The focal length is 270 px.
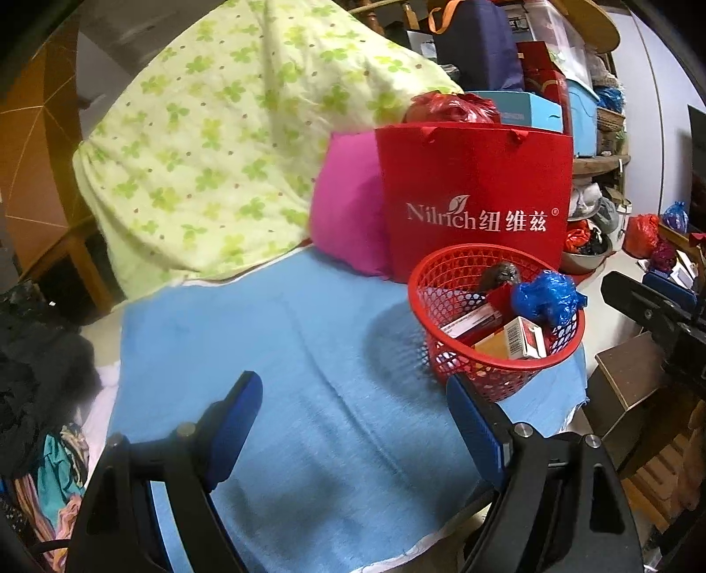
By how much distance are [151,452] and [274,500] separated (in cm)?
29.2

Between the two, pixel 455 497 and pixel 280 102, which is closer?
pixel 455 497

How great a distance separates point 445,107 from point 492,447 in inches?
24.14

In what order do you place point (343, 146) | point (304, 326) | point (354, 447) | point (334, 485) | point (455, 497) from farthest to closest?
point (343, 146) > point (304, 326) > point (354, 447) > point (334, 485) > point (455, 497)

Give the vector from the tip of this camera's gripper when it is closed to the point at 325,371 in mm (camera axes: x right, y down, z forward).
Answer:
(-42, 76, 295)

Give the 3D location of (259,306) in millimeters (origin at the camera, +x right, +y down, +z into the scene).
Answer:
(-228, 10, 644)

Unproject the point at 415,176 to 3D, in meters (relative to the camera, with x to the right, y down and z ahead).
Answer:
(0.104, -0.208, 0.403)

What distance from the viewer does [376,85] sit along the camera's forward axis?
1.920 feet

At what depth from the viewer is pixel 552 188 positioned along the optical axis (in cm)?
31.6

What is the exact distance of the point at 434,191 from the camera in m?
0.40

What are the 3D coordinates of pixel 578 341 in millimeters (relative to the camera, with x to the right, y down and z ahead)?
(251, 43, 221)

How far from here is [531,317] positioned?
0.887ft

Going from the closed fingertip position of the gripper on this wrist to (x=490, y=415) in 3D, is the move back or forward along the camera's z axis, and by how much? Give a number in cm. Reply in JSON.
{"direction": "back", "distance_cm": 5.1}

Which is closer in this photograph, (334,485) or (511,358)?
(511,358)

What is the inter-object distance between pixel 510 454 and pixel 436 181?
0.41m

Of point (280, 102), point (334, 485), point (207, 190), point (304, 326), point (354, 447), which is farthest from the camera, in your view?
point (207, 190)

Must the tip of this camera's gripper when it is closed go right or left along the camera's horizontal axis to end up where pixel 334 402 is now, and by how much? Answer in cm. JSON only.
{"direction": "left", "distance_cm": 2.6}

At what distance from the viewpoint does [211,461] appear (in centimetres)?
6.2

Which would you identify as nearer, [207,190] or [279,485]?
[279,485]

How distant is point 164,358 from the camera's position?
0.55m

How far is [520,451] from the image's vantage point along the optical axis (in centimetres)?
6.1

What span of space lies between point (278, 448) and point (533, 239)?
0.52 meters

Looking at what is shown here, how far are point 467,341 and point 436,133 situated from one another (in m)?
0.31

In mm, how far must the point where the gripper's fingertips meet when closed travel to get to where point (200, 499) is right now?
93

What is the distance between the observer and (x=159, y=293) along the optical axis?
66.9 centimetres

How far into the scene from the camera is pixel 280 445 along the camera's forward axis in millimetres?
332

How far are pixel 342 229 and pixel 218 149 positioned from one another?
69.7cm
